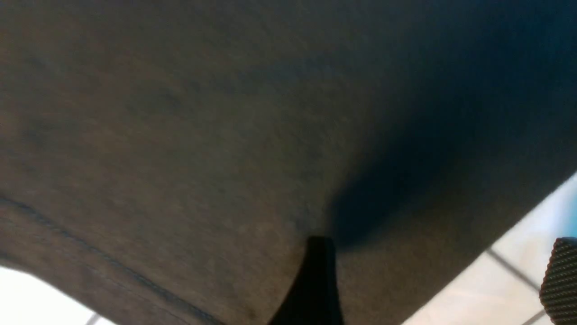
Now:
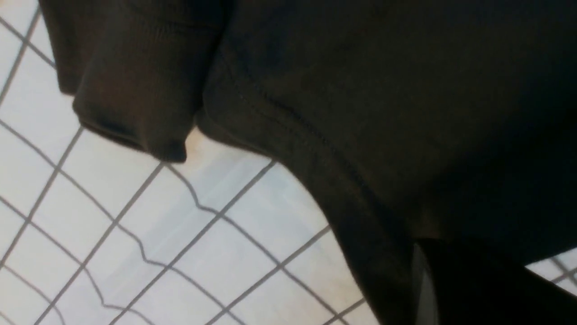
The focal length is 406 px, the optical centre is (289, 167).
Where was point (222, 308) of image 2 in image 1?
out of view
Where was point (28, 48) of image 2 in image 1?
out of view
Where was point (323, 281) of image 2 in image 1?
out of view
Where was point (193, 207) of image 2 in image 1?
out of view
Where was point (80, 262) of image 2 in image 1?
out of view
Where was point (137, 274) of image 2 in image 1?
out of view
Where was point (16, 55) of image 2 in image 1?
out of view
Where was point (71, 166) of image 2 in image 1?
out of view
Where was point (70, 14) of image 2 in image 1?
out of view
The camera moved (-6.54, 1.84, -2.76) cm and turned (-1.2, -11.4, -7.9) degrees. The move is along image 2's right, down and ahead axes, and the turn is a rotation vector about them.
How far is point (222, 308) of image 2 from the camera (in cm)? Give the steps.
Same point in image 1: out of view, so can't triangulate
Depth by eye ≈ 22.8 cm
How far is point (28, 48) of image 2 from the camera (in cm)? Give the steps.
Same point in image 1: out of view, so can't triangulate
Depth by eye ≈ 18.2 cm
